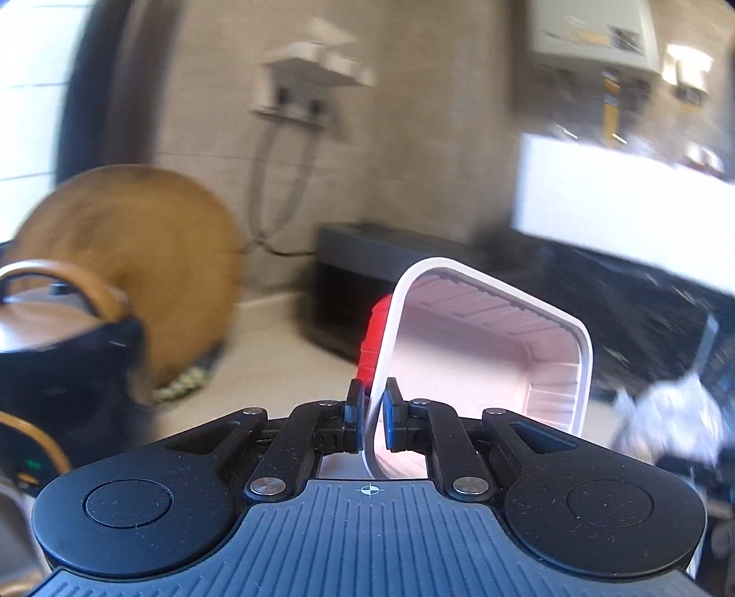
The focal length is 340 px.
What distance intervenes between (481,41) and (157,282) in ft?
2.74

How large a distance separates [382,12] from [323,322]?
33.07 inches

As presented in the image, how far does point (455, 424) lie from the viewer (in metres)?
0.09

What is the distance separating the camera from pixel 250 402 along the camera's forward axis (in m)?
0.46

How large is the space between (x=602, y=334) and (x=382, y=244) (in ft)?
1.33

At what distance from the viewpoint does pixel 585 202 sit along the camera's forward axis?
17.54 inches

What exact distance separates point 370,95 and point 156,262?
678mm

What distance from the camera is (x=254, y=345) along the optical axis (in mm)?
629

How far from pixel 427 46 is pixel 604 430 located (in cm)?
92.1

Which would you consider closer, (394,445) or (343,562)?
(343,562)

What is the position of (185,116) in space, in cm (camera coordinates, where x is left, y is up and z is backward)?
(29.6, 30.8, -44.0)

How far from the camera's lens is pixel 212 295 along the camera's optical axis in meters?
0.46

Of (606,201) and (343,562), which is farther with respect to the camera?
(606,201)

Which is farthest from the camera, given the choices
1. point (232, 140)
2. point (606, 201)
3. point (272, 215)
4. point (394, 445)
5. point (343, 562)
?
point (272, 215)

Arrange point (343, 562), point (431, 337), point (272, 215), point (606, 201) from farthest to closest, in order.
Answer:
point (272, 215)
point (606, 201)
point (431, 337)
point (343, 562)

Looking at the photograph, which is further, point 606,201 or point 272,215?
point 272,215

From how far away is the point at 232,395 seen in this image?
469mm

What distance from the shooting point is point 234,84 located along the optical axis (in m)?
0.48

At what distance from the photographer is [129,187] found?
37.3 centimetres

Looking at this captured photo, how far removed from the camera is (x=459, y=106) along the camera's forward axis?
678 millimetres

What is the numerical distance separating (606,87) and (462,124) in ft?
1.34

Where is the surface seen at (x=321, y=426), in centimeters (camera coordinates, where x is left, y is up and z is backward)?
(1.3, -3.5, -9.5)

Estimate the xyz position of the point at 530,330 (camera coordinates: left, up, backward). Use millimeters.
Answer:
(-107, -17, -206)
